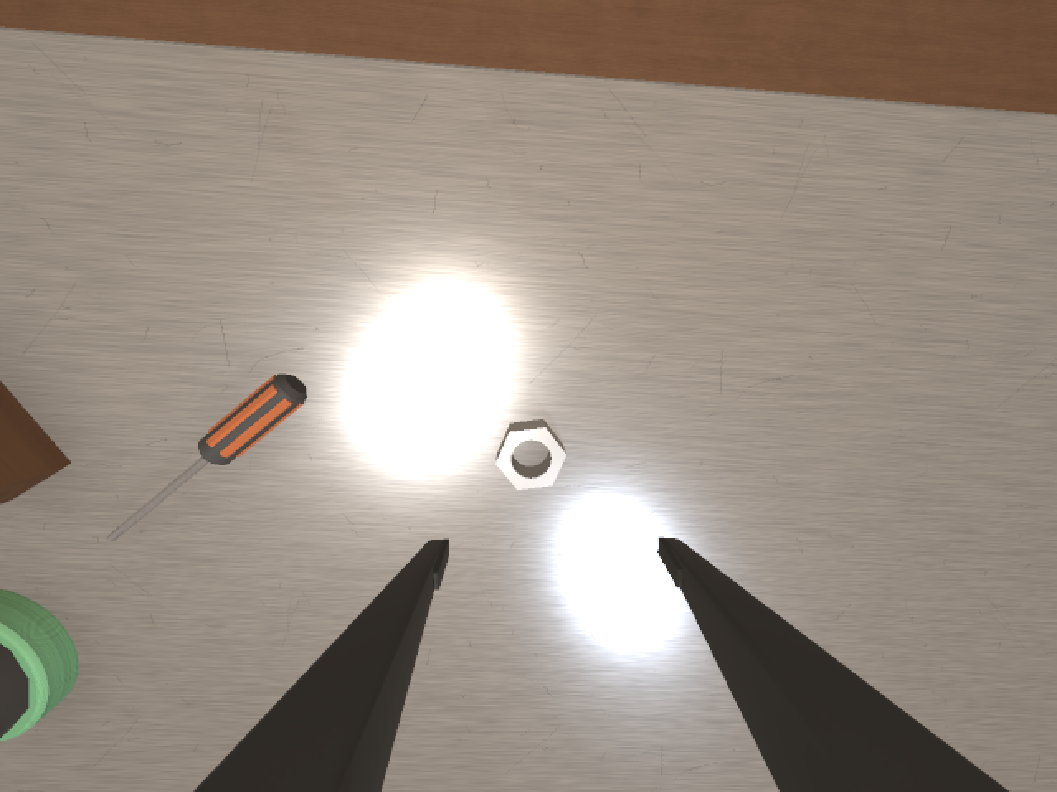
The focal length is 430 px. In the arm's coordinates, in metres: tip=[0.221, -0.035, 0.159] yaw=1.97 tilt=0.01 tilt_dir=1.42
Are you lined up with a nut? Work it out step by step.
Nut: at (527, 472)
Spot straight below the gripper: (537, 440)
Gap right in the image ≈ -0.006 m
Gap up in the image ≈ -0.015 m
Image right, in the arm's axes = (cos(yaw), sin(yaw)) = (cos(1.97), sin(1.97)) = (-0.389, 0.921)
Image up, in the arm's axes = (-sin(yaw), cos(yaw)) = (-0.921, -0.389)
Move = gap right * image right + gap up * image up = -0.006 * (-0.389, 0.921) + (-0.015) * (-0.921, -0.389) = (0.016, 0.000) m
Target = tip + move = (0.221, -0.035) + (0.016, 0.000) = (0.237, -0.035) m
Distance to move = sqrt(0.016^2 + 0.000^2) = 0.016 m
Lined up (within 0.02 m)? 0.016 < 0.02, so yes
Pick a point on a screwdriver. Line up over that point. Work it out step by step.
Screwdriver: at (235, 434)
Spot straight below the gripper: (537, 440)
Gap right in the image ≈ -0.151 m
Gap up in the image ≈ 0.010 m
Image right, in the arm's axes = (cos(yaw), sin(yaw)) = (cos(1.97), sin(1.97)) = (-0.389, 0.921)
Image up, in the arm's axes = (-sin(yaw), cos(yaw)) = (-0.921, -0.389)
Move = gap right * image right + gap up * image up = -0.151 * (-0.389, 0.921) + 0.010 * (-0.921, -0.389) = (0.050, -0.143) m
Target = tip + move = (0.221, -0.035) + (0.050, -0.143) = (0.271, -0.178) m
Distance to move = sqrt(0.050^2 + (-0.143)^2) = 0.151 m
Lined up before the move (within 0.02 m)? 0.151 >= 0.02, so no
